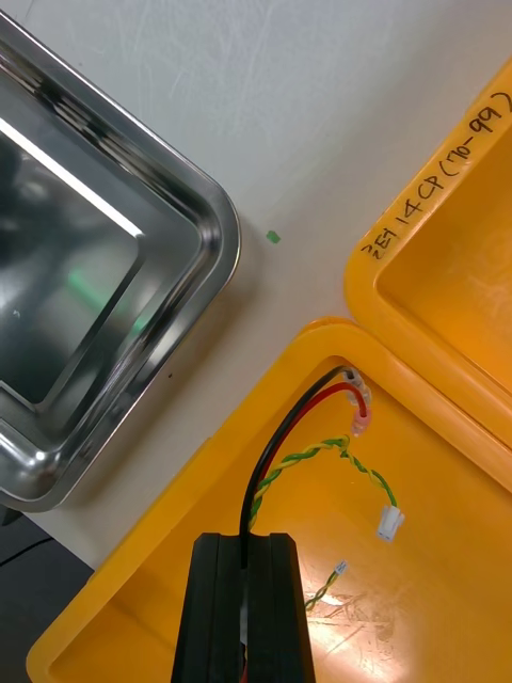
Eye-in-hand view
<question>How far away from the viewer does the spot at (318,265) sit in cm? Round it.</question>
<answer>25 centimetres.</answer>
<question>How far off is the spot at (77,651) from whoever took this picture in cm? Round it.</question>
<answer>29 centimetres.</answer>
<question>What's the camera depth reading for the spot at (347,253) in cm? Round it.</question>
<answer>25 centimetres.</answer>
<question>Which is closer to where the photo was taken from, the spot at (320,345) or the spot at (235,338)?</question>
<answer>The spot at (320,345).</answer>
<question>I want to know how far the spot at (169,670) is from the camera. Measure in cm. Round it.</question>
<answer>32 centimetres.</answer>
<question>Camera-to-spot at (140,427) range in cm? Round it.</question>
<answer>29 centimetres.</answer>
<question>Estimate, in the real 3D scene, the distance from the spot at (347,253) to the spot at (235,338). Measure in cm. Round it.</question>
<answer>9 centimetres.</answer>
